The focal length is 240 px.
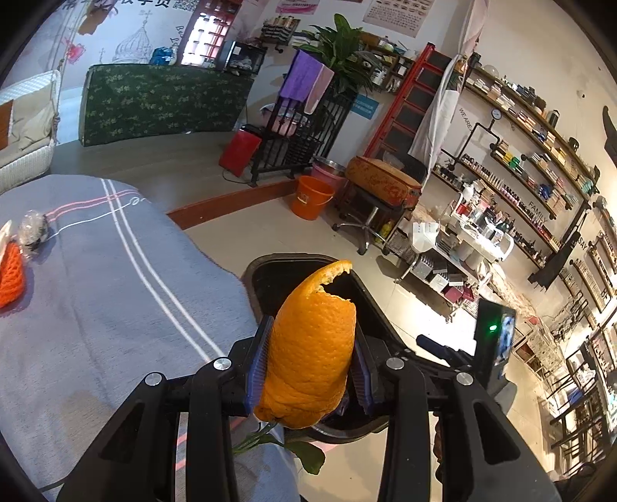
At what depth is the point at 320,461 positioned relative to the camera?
131mm

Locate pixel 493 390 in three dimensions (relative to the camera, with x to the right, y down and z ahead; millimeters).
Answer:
(151, 107, 128)

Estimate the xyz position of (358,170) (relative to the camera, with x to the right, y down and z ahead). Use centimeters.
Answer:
(33.5, -61.6, 152.4)

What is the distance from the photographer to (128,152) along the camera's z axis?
1.30 m

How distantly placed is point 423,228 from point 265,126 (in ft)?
4.17

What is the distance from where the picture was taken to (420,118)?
1.51 m

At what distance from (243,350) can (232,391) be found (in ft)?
0.07

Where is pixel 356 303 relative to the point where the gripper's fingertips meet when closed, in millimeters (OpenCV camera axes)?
(81, 39, 267)

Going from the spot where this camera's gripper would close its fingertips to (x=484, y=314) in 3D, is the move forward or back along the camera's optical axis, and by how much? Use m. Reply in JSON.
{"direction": "forward", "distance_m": 0.028}

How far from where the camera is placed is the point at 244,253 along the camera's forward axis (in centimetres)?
123.0

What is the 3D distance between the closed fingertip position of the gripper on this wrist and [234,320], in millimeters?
107

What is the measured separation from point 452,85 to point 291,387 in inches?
81.88

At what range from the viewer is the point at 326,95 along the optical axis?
150.3 cm

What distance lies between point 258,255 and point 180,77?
1919 millimetres

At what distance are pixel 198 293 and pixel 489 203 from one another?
175.0 centimetres

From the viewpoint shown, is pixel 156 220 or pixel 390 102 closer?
pixel 156 220

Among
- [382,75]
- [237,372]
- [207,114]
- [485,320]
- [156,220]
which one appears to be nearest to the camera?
[237,372]

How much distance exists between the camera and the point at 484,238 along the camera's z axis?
1.19 metres

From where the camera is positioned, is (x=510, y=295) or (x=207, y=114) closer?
(x=510, y=295)

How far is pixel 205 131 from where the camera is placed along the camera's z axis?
7.087 ft

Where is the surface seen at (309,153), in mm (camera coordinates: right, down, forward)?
(-4, -949, 1979)

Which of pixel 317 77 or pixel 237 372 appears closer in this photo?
pixel 237 372

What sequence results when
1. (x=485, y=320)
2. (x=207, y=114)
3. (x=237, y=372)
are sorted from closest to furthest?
(x=237, y=372), (x=485, y=320), (x=207, y=114)

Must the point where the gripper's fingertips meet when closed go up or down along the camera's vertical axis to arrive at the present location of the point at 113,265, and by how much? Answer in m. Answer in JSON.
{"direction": "up", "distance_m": 0.029}

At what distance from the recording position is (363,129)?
6.346 feet

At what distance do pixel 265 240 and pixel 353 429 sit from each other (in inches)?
49.43

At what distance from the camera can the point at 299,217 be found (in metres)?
1.73
